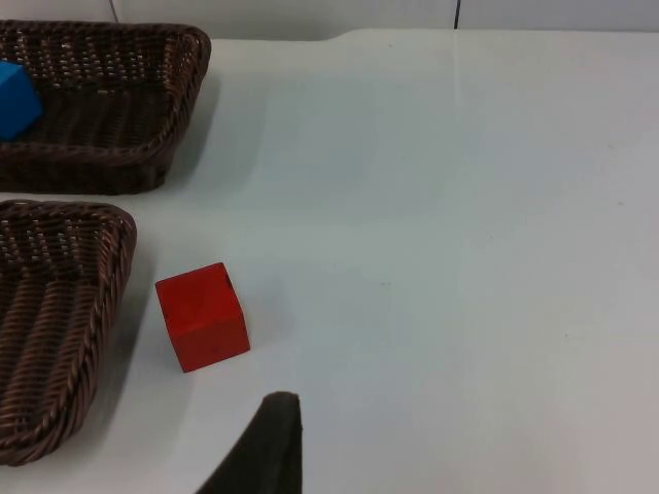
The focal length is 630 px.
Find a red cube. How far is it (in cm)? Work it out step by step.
Location: (203, 316)
Endpoints: (188, 272), (218, 362)
Span in the image = sqrt((218 - 188)^2 + (362 - 272)^2) = 95 px
Real span ≈ 6.7 cm
Depth = focal length * real span / span in the image = 630 * 6.7 / 95 = 44.4 cm
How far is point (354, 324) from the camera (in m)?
0.460
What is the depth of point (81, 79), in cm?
63.0
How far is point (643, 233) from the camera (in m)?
0.509
